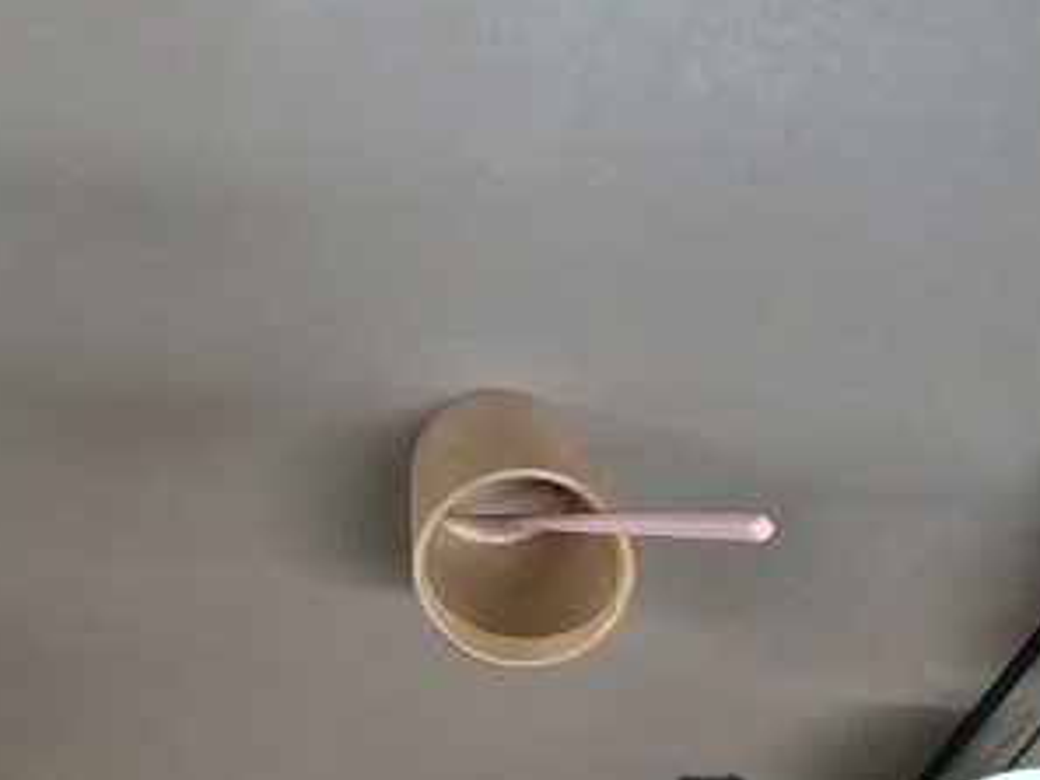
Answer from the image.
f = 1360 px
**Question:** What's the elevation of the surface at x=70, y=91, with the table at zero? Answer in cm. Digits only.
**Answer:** 0

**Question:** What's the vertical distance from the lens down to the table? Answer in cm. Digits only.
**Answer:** 61

